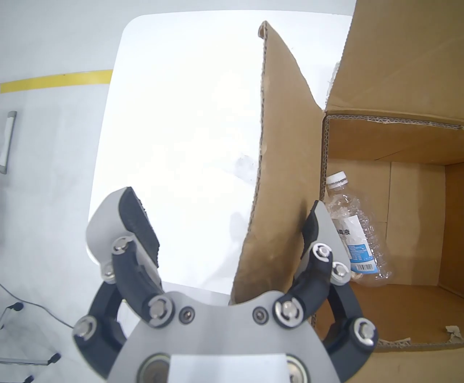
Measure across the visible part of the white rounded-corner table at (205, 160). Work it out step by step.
Real size ≈ 59.2 cm
Edges: (178, 283), (239, 10)
Apparent size = √((239 − 178)² + (283 − 10)²) = 280 px
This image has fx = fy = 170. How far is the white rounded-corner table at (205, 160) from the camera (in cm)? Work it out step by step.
Depth = focal length × real size / apparent size = 170 × 59.2 / 280 = 35.9 cm
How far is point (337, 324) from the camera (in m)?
0.07
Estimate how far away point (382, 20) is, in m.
0.11
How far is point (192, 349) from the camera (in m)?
0.05
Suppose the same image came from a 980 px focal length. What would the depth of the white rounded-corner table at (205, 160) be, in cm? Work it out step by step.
Depth = focal length × real size / apparent size = 980 × 59.2 / 280 = 207.2 cm
